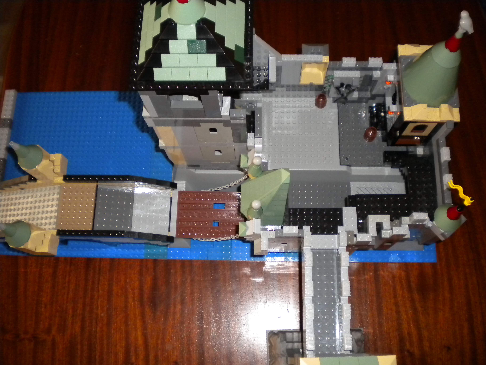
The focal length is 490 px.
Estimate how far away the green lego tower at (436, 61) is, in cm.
51.9
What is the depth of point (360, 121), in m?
0.67
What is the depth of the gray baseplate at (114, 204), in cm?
65.4
